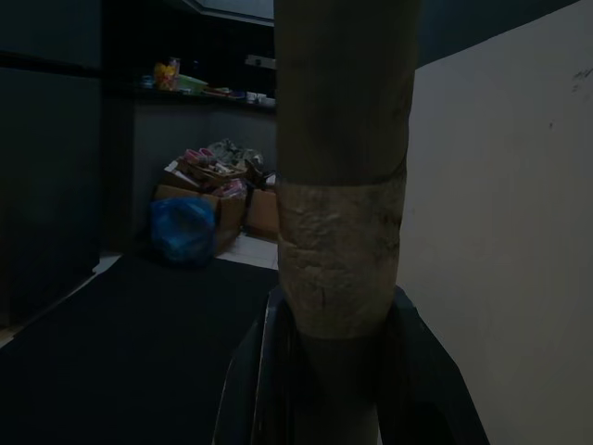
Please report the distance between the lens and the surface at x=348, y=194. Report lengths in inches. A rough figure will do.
approximately 3 inches
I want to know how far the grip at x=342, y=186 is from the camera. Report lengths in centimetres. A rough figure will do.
approximately 7 centimetres
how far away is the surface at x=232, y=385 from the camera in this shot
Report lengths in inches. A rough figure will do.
approximately 3 inches
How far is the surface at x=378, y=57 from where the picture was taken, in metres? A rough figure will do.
approximately 0.06 metres
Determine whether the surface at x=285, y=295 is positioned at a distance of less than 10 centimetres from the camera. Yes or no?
yes
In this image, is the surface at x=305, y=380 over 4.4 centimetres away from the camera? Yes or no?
yes
